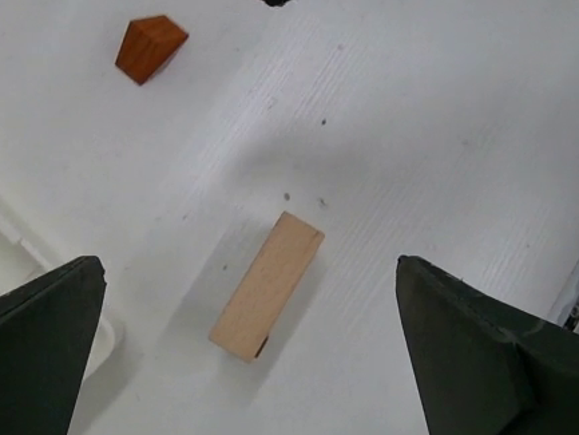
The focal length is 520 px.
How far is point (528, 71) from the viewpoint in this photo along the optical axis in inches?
16.65

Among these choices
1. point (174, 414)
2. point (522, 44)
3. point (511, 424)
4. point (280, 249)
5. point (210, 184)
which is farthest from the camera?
point (522, 44)

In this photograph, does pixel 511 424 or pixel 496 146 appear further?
pixel 496 146

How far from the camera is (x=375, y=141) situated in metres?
0.408

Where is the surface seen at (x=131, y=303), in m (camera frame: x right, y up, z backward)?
(-0.116, -0.063, -0.381)

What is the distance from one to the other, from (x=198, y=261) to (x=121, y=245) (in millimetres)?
60

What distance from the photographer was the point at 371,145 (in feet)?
1.337

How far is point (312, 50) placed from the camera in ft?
1.377

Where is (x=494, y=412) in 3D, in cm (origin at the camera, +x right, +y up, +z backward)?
(3.4, -3.2, -8.7)

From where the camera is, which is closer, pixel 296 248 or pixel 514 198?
pixel 296 248

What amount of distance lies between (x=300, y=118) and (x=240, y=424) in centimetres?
23.1

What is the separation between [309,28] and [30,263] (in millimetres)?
284

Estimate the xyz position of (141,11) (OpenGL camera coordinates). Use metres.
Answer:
(-0.122, 0.169, -0.421)

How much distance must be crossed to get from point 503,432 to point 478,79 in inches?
15.09

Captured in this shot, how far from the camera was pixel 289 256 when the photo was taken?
316 mm

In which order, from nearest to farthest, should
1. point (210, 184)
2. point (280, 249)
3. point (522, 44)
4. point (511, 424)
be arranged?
1. point (511, 424)
2. point (280, 249)
3. point (210, 184)
4. point (522, 44)

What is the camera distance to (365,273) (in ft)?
1.281

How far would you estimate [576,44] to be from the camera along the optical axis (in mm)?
428

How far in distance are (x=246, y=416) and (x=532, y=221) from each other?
256mm

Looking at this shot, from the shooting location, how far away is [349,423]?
372 millimetres

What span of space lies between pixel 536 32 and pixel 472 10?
0.055 m

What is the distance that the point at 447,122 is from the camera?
41.3cm

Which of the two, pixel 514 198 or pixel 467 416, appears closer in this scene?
pixel 467 416
